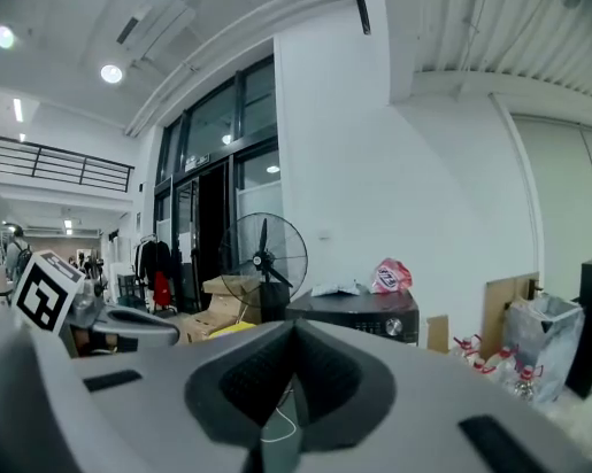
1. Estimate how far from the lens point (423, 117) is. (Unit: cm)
about 117.0 centimetres
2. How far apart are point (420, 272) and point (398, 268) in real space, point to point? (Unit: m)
about 0.554 metres
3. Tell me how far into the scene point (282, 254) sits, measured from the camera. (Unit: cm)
about 144.6 centimetres
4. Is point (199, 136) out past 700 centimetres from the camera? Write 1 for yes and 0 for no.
0
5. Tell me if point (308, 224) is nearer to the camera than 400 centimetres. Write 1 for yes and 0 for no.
1
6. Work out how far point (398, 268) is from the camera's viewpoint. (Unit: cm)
about 86.1 centimetres
